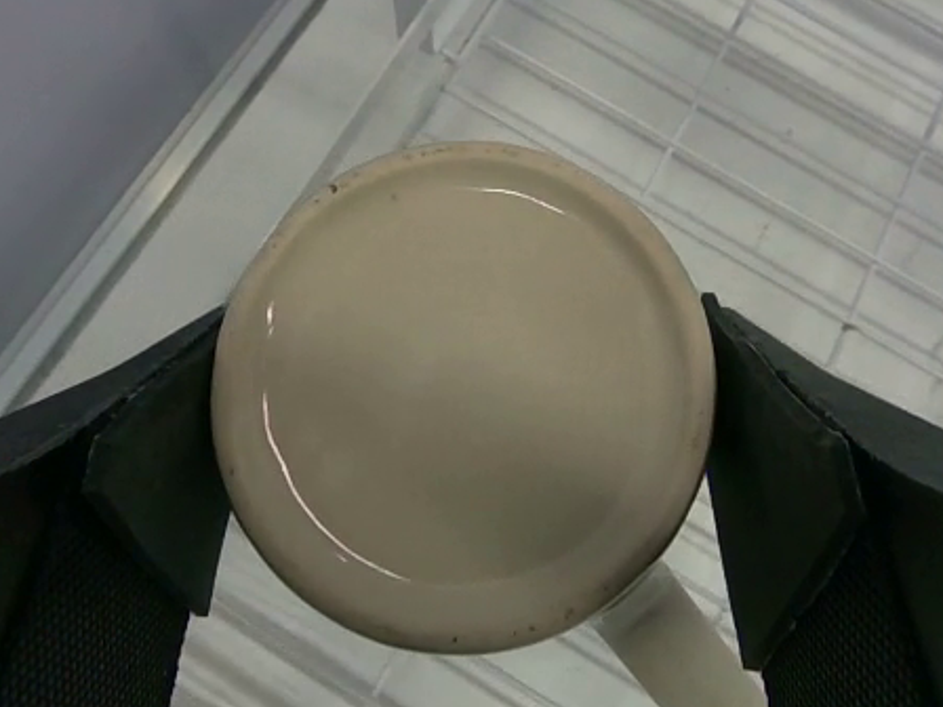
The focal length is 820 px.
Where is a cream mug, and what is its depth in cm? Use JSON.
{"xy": [464, 373], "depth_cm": 11.7}
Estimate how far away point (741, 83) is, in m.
0.36
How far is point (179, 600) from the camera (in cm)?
11.6
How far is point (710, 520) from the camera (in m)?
0.31
